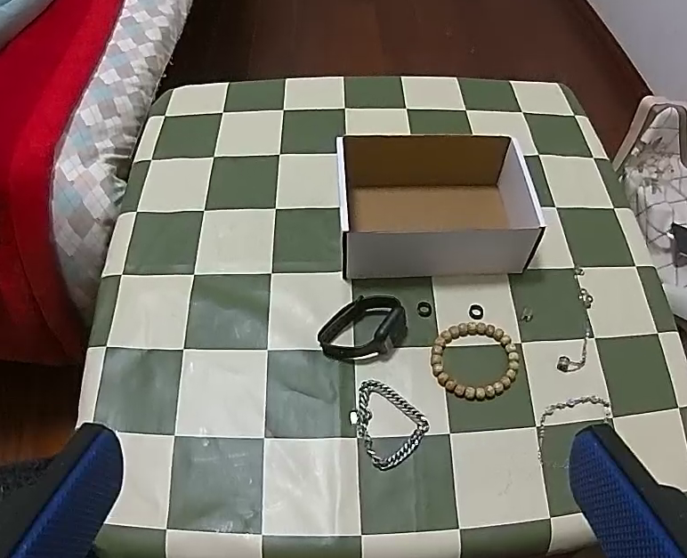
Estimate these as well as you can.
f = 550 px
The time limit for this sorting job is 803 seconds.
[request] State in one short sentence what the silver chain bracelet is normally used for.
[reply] It is worn around the wrist as jewellery.
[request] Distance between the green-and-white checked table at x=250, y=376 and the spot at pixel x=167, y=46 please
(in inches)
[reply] 23.3 inches
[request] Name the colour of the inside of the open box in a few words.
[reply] Plain brown
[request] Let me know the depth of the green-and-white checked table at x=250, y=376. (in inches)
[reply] 17.8 inches
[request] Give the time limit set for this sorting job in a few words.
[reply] 803 seconds
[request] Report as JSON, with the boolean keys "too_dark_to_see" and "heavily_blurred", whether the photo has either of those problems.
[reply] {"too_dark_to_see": false, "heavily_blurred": false}
